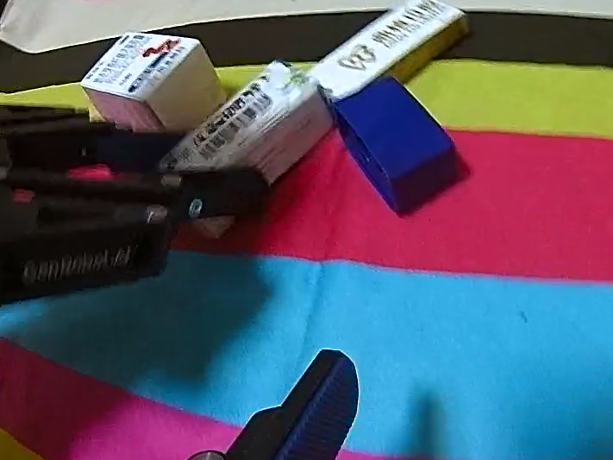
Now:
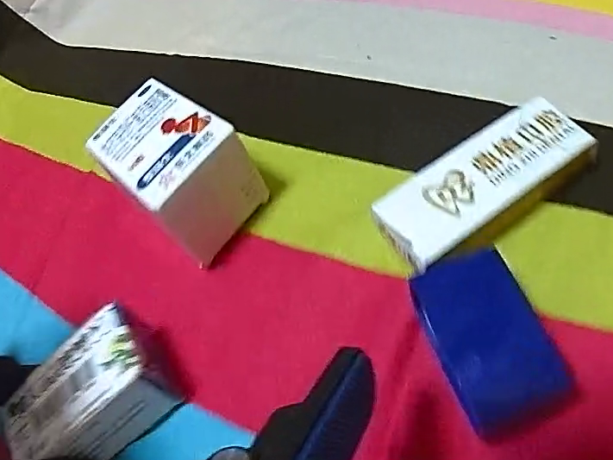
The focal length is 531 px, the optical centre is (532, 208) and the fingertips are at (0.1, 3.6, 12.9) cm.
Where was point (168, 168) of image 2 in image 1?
[152, 74]
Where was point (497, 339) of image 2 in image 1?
[397, 126]
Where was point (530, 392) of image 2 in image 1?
[424, 155]
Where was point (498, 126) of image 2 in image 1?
[390, 15]
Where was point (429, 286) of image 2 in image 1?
[347, 107]
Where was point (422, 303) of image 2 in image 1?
[343, 116]
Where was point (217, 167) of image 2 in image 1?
[188, 69]
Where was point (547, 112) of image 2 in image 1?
[425, 1]
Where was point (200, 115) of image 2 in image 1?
[172, 40]
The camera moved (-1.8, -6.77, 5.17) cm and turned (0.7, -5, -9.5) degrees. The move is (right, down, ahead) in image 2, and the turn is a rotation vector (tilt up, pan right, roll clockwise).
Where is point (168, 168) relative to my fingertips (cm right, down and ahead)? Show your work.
Same point in image 1: (152, 74)
Lens distortion: too large to triangulate
Depth ≈ 14.3 cm
Right of the camera ≈ -11.8 cm
Down from the camera ≈ -1.3 cm
Offset = (right, down, depth) - fingertips = (-11.8, -1.3, 14.3) - (0.1, 3.6, 12.9) = (-11.9, -4.9, 1.4) cm
Between the fingers? no
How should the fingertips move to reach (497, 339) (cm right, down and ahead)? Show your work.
Same point in image 1: (397, 126)
Lens distortion: small
With the camera's turn undone = (397, 126) rotated by (-0.7, 5, 9.5) degrees = (460, 117)
Shift in y = 117 - 339 = -222 px
Pixels from centre = 117 - 208 = -91 px
Depth = (focal length * move down - pixels from centre * move ahead) / shift = (531 * (-6.77) - (-91) * 5.17) / (-222) = (-3594.87 - (-470.47)) / (-222) = -3124.4 / (-222) = 14.1 cm
Right of the camera = (x - centre x) * depth / focal length = (497 - 532) * 14.1 / 531 = -0.9 cm
Down from the camera = (y - centre y) * depth / focal length = (339 - 208) * 14.1 / 531 = 3.5 cm
Offset = (right, down, depth) - fingertips = (-0.9, 3.5, 14.1) - (0.1, 3.6, 12.9) = (-1.0, -0.1, 1.2) cm
Between the fingers? maybe
